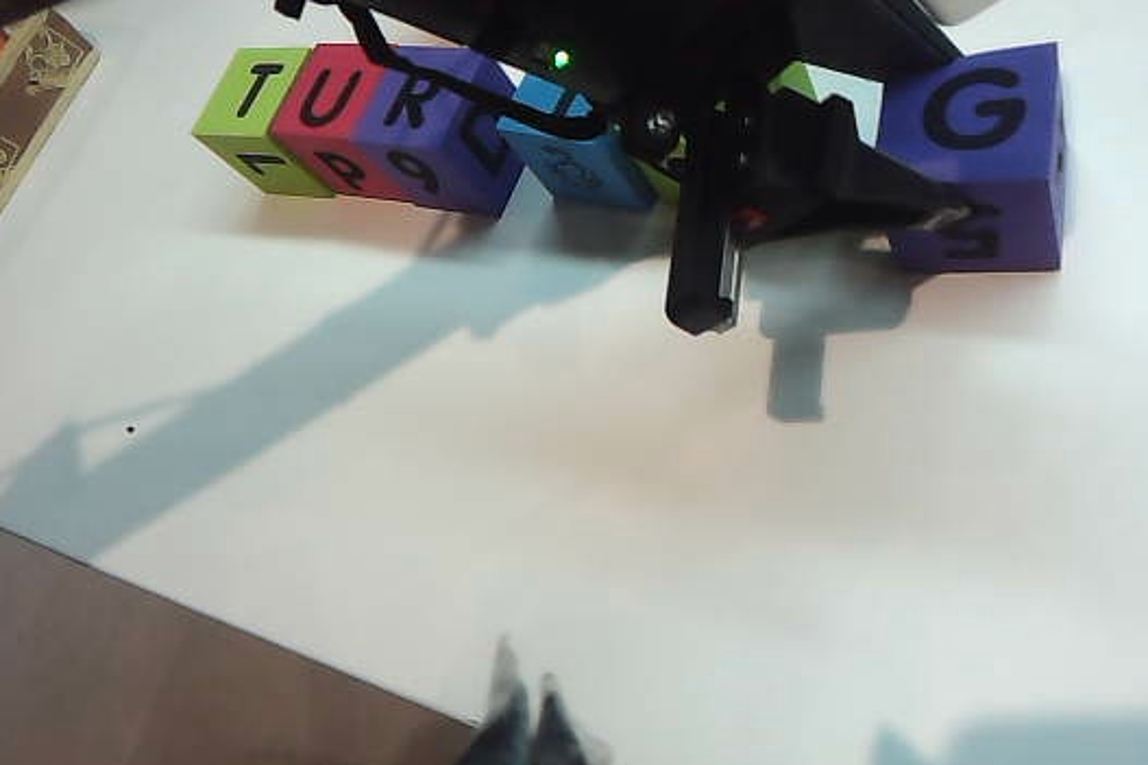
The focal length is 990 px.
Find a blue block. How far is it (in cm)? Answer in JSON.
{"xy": [589, 173], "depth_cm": 38.4}
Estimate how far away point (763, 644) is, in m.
0.30
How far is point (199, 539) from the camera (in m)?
0.42
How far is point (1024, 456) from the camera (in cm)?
29.7
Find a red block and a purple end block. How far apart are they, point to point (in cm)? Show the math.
Red block: at (332, 96), depth: about 43.5 cm
Purple end block: at (981, 120), depth: about 29.3 cm
Gap in the image plane: about 23.6 cm
Depth gap = 43.5 - 29.3 = 14.2 cm
Distance = sqrt(gap in the image plane^2 + depth gap^2) = sqrt(23.6^2 + 14.2^2) = 27.5 cm
